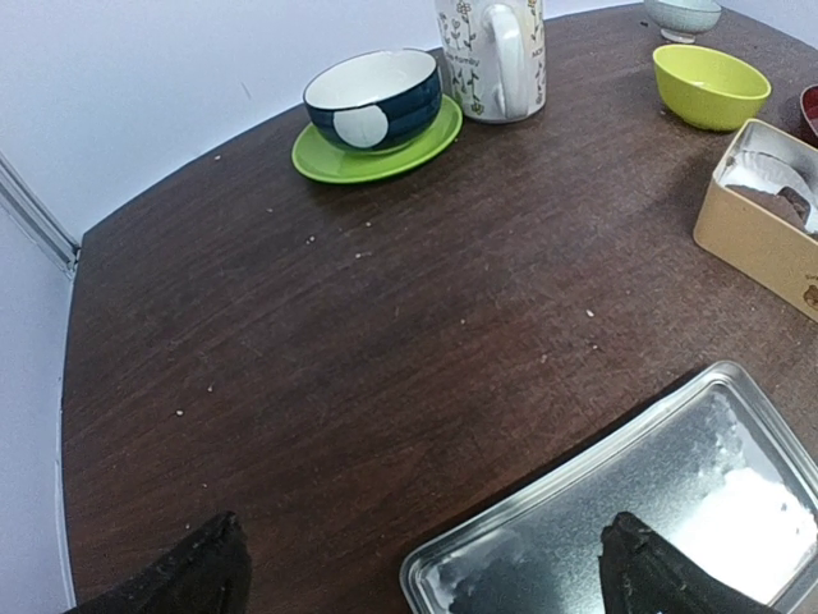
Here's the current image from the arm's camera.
Cutting the print down the middle and keeping only the left piece, would you still have most of the tan box at (736, 229)? Return JSON. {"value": "no"}
To set a sponge in the opposite half of the image from the part of the tan box at (736, 229), should the robot put it in the right or left half? Return JSON. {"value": "left"}
If the flowered mug at (492, 37) switched sides relative to the gripper, would it end up on the camera's right? Return JSON. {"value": "no"}
